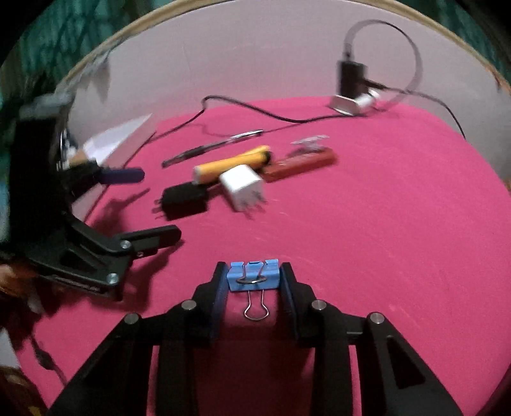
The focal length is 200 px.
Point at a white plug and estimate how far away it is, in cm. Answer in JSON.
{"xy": [240, 181], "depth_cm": 16.1}
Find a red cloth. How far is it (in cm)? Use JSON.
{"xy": [401, 230], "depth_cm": 13.1}
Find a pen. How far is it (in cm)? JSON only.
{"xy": [190, 153], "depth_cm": 25.0}
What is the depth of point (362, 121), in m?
0.260
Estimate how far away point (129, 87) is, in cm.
33.8
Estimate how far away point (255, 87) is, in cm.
35.7
